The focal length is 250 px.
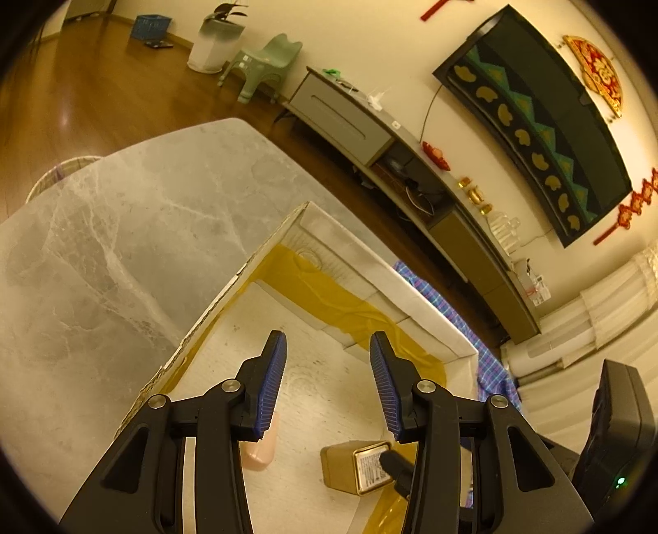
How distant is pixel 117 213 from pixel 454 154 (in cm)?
166.2

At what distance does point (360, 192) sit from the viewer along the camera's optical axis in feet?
4.895

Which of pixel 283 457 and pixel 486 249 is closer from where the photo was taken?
pixel 283 457

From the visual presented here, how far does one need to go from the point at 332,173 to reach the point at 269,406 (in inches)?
58.97

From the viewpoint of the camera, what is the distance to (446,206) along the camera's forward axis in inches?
50.48

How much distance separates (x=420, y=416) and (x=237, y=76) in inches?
82.21

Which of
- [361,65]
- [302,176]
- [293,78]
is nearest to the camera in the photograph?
[302,176]

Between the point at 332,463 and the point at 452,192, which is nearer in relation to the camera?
the point at 332,463

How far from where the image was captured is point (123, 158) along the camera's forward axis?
0.223 m

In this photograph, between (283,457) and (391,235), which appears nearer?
(283,457)

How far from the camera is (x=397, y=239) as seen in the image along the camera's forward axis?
144.8cm

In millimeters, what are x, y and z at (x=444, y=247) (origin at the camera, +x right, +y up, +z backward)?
(684, 144, -1343)

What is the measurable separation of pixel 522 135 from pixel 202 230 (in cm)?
160.9

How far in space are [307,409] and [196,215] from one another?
0.778ft

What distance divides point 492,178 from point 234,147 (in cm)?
157.5

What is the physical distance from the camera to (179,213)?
0.244m

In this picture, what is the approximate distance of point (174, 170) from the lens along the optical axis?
0.865 feet

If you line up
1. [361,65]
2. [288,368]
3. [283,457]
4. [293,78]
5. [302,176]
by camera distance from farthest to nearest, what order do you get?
1. [293,78]
2. [361,65]
3. [302,176]
4. [288,368]
5. [283,457]

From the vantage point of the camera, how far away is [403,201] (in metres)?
1.348

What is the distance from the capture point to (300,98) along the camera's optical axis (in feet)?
3.940

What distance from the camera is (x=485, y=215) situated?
4.668 ft

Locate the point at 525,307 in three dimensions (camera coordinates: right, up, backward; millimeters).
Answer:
(1327, -229, -1284)

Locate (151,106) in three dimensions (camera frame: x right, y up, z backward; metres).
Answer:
(-0.950, 0.914, -0.916)
